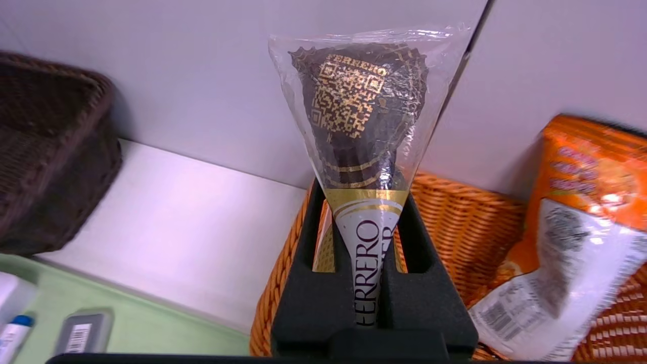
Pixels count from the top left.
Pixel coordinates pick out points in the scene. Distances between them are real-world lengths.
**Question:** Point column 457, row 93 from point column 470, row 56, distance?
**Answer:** 2.8 centimeters

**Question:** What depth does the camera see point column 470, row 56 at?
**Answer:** 20.7 centimeters

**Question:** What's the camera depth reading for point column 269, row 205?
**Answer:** 37.3 centimeters

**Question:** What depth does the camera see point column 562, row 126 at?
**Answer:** 21.9 centimeters

